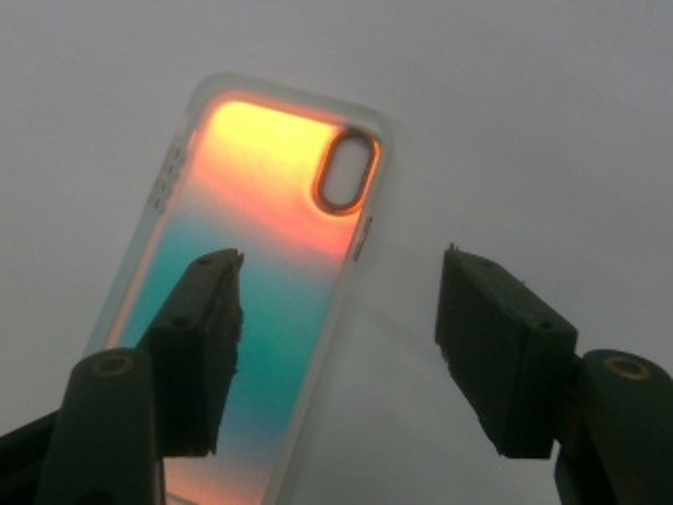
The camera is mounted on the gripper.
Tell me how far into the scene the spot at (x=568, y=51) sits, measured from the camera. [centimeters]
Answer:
approx. 18.3 centimetres
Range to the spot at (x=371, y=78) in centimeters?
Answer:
approx. 18.0 centimetres
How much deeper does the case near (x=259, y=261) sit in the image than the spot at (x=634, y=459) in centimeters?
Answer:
approx. 11.0 centimetres
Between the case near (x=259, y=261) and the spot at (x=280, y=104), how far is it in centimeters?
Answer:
approx. 6.2 centimetres
